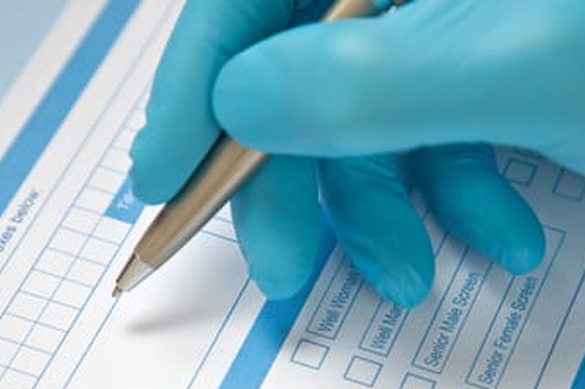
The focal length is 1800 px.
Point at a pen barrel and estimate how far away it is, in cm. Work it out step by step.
Pixel: (198, 200)
Opposite edges: (141, 260), (245, 147)
Apparent size = √((245 − 141)² + (260 − 147)²) = 154 px
Real size ≈ 3.7 cm
Distance from the camera = focal length × real size / apparent size = 1800 × 3.7 / 154 = 43.2 cm
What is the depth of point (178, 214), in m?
0.434
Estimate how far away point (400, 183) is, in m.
0.455
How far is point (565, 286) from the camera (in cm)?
43.5
